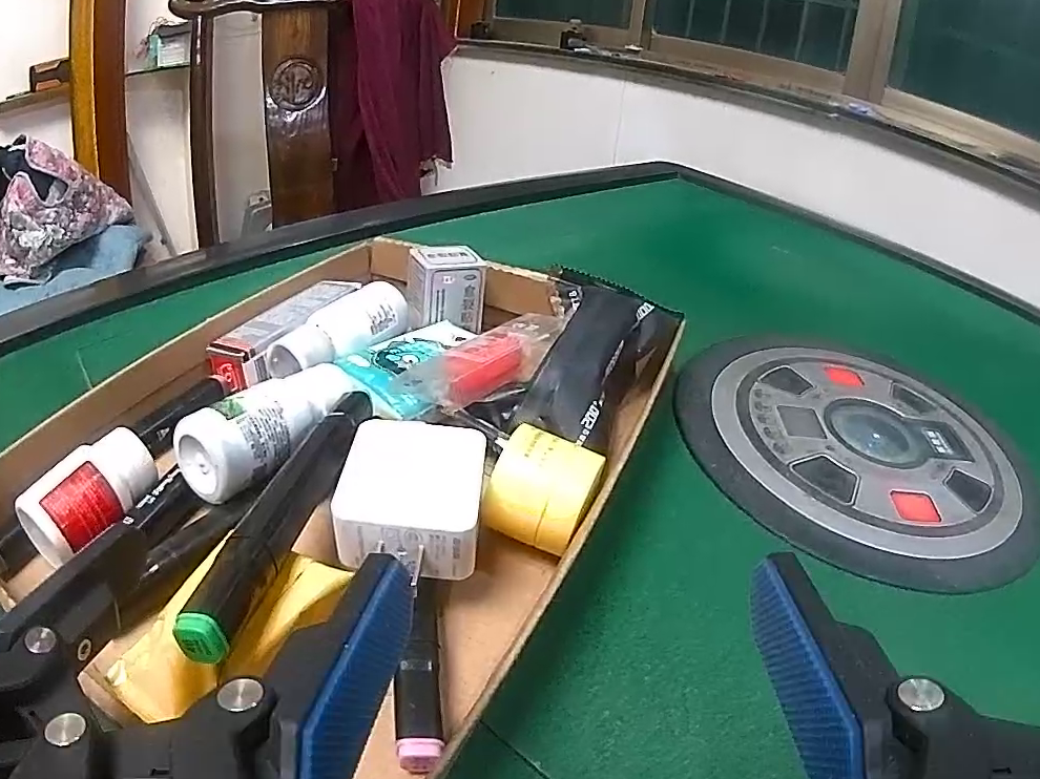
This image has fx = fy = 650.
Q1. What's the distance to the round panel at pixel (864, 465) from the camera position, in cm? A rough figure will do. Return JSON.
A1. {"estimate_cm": 30}

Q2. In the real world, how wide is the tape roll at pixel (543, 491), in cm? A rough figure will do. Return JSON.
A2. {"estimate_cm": 3}

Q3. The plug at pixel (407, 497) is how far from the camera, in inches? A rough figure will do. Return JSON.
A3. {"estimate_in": 8}

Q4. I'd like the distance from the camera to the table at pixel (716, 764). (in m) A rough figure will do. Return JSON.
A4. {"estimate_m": 0.17}

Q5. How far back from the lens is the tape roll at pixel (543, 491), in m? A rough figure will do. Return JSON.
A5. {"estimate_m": 0.21}

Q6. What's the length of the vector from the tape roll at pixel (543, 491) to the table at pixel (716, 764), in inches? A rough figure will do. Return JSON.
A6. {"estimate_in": 4}

